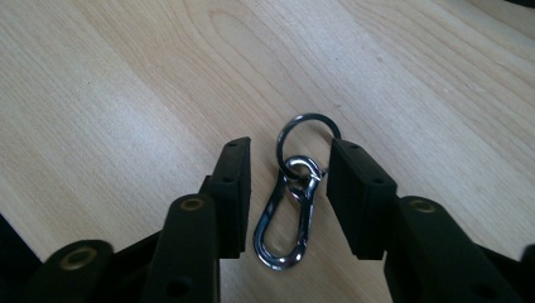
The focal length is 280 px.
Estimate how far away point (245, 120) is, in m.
0.126
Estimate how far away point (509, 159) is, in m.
0.119
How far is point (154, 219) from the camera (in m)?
0.125
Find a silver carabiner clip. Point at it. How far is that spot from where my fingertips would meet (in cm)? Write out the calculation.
Where the fingertips would meet: at (288, 167), depth ≈ 11.2 cm
Silver carabiner clip: at (279, 263), depth ≈ 11.9 cm
Ahead = object depth - fingertip depth = 11.9 - 11.2 = 0.7 cm
Right of the fingertips ≈ -0.3 cm
Down from the fingertips ≈ 4.2 cm
Total distance = √(ahead² + right² + down²) = √(0.7² + (-0.3)² + 4.2²) = 4.3 cm
